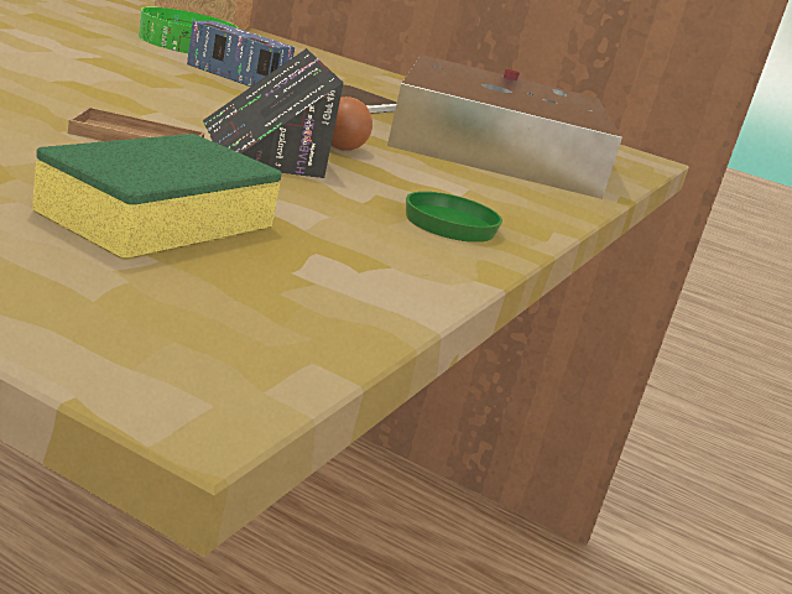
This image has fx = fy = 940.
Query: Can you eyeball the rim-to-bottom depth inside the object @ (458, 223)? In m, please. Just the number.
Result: 0.01
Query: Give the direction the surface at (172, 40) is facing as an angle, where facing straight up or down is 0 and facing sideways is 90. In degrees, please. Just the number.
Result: 88
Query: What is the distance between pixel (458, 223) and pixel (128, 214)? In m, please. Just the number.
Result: 0.25
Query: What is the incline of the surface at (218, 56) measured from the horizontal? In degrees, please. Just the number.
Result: 90
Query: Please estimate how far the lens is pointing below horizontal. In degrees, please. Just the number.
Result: 22
